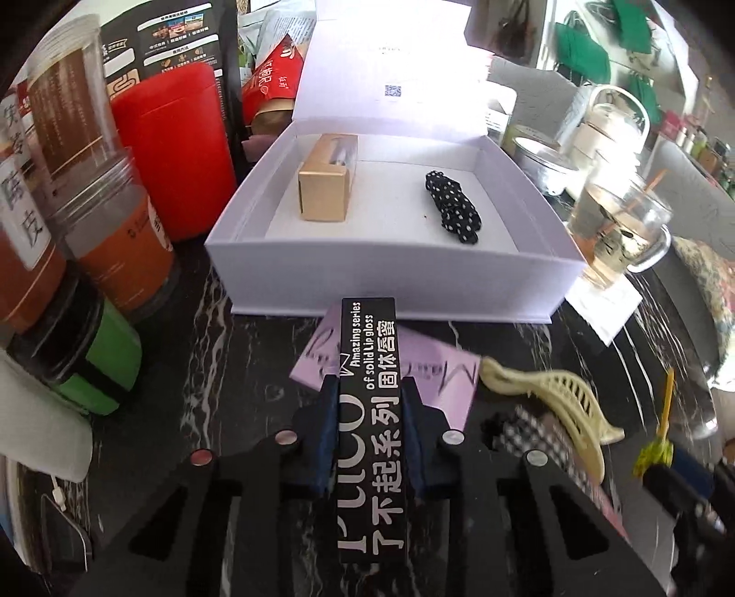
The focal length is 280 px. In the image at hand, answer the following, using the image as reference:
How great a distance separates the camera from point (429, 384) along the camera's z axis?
13.2cm

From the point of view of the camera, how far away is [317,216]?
219 mm

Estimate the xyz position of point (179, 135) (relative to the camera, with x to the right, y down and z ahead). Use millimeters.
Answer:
(-137, -129, 143)

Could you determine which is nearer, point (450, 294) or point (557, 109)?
point (450, 294)

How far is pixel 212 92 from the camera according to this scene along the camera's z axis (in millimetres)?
149

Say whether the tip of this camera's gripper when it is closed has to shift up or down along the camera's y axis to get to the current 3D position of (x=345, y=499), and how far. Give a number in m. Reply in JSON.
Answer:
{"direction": "down", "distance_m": 0.034}

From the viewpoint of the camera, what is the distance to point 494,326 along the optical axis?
0.172m

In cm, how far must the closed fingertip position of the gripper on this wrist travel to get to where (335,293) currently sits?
5.5

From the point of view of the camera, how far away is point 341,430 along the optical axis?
101 mm

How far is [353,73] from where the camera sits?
25.0cm

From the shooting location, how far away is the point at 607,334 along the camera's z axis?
16.8 centimetres

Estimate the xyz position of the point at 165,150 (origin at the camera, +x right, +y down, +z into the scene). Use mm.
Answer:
(-147, -118, 142)

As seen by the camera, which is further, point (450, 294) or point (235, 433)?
point (450, 294)

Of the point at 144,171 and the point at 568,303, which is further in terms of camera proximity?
the point at 568,303

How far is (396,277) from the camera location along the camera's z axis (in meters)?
0.146

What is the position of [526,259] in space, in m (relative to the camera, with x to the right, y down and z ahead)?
(0.085, -0.027, 0.131)

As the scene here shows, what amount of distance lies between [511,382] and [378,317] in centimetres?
8.4

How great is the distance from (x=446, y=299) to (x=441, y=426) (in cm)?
8.9

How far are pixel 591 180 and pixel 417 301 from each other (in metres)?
0.184

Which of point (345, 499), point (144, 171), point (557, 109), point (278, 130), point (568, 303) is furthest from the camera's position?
point (557, 109)

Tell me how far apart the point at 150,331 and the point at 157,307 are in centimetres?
2.0

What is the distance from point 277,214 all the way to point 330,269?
12.2 centimetres

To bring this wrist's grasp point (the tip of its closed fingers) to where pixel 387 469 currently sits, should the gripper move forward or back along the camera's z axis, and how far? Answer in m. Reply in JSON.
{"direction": "back", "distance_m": 0.038}

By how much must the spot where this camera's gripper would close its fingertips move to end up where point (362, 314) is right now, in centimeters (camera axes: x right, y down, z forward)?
(-0.2, -3.3, 0.2)

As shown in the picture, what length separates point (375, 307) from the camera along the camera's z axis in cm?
13.4

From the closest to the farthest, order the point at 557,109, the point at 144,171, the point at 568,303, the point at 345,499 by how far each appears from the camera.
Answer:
the point at 345,499
the point at 144,171
the point at 568,303
the point at 557,109

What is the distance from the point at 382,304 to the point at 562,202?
0.338 metres
